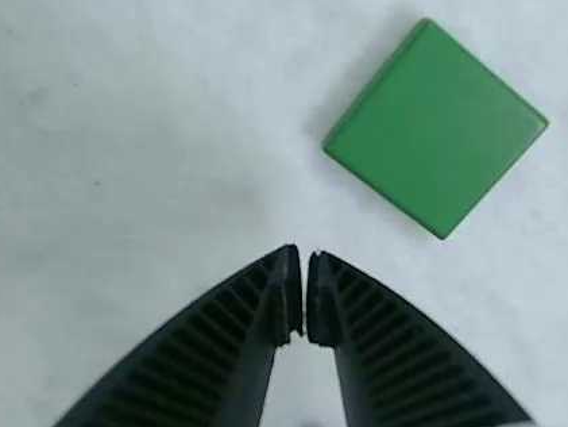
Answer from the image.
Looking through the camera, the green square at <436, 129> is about 5 in away.
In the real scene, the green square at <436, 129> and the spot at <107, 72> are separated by 3 in, point to point.
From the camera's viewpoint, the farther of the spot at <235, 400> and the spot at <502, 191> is the spot at <502, 191>.
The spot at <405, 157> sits 5 in from the camera.
